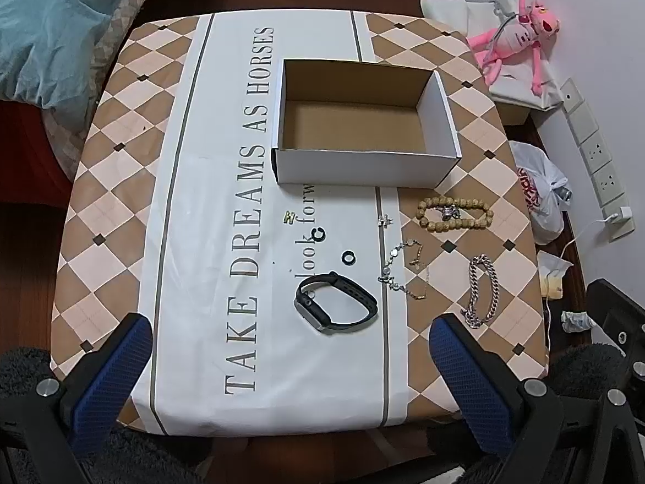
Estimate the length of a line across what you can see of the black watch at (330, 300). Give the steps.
Actual size ≈ 6.9 cm
Edge pixels: (304, 279), (360, 325)
Apparent size = sqrt((360 - 304)^2 + (325 - 279)^2) = 72 px
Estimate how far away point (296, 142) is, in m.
0.377
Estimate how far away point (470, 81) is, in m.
0.418
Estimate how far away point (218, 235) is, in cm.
34.0
